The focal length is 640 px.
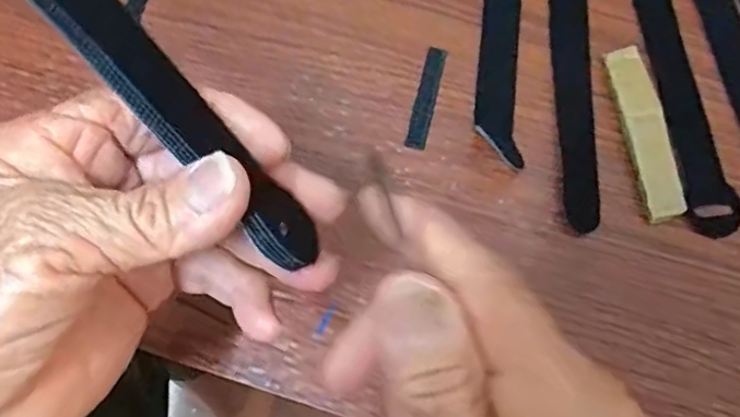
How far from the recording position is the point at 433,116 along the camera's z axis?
1.021 feet

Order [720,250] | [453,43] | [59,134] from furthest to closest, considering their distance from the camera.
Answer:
[453,43] → [720,250] → [59,134]

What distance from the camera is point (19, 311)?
157mm

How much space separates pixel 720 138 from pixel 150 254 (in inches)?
10.50

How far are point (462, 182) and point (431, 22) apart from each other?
87mm

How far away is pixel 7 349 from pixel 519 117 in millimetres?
235

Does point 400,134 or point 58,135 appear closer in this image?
point 58,135

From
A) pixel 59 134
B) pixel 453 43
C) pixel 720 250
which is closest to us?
pixel 59 134

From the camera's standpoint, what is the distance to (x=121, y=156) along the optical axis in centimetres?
19.1

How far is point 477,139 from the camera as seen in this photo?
1.007 ft

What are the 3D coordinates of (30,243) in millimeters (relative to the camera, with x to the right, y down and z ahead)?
(-84, 9, 158)

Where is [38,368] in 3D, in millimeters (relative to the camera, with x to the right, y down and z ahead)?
(-87, 42, 167)

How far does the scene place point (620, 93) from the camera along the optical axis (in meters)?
0.309

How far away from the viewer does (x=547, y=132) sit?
30.7 centimetres

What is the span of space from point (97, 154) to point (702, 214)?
26.0 centimetres

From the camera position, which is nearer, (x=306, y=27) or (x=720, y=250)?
(x=720, y=250)

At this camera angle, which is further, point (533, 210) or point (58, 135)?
point (533, 210)

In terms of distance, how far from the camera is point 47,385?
175mm

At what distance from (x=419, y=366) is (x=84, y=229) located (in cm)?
9.1

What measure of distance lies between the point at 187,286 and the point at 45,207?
64 millimetres

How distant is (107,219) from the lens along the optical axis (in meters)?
0.166

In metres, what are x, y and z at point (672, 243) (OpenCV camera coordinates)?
(0.139, 0.016, 0.294)

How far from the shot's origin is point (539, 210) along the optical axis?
29.8 centimetres
